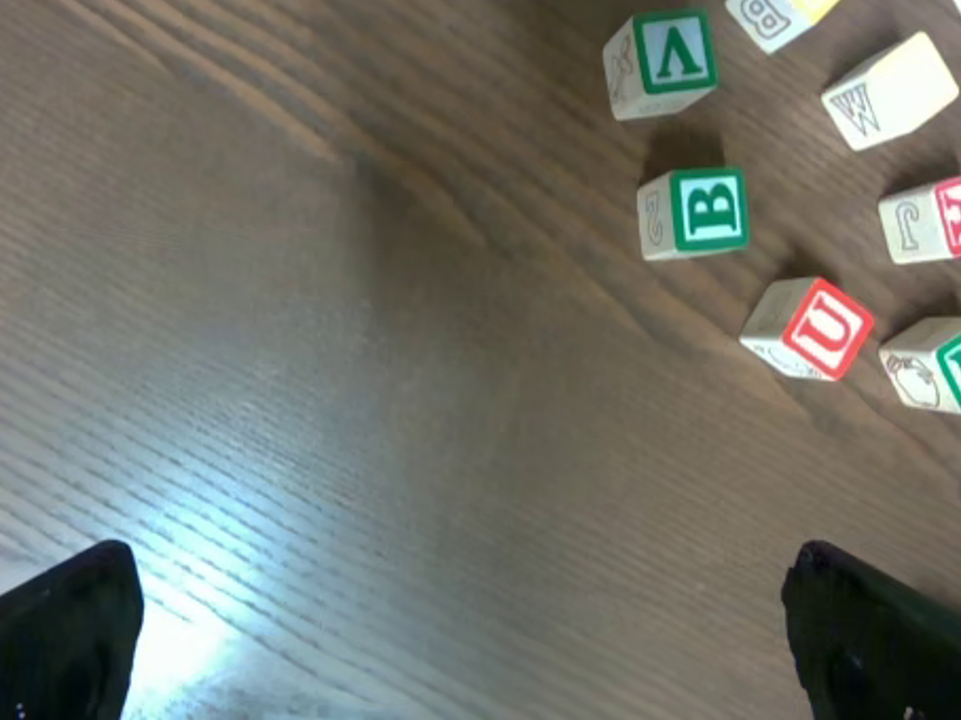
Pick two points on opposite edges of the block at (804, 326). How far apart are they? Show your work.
Actual size ≈ 4.1 cm
Edges: (761, 298), (853, 359)
Size in pixels = √((853 − 761)² + (359 − 298)²) = 110 px
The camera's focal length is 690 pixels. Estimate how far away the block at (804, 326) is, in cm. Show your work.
Distance = focal length × actual size / size in pixels = 690 × 4.1 / 110 = 25.7 cm
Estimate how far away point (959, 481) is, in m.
0.306
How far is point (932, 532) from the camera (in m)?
0.305
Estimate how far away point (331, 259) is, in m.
0.265
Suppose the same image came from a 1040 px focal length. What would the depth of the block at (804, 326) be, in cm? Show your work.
Distance = focal length × actual size / size in pixels = 1040 × 4.1 / 110 = 38.8 cm
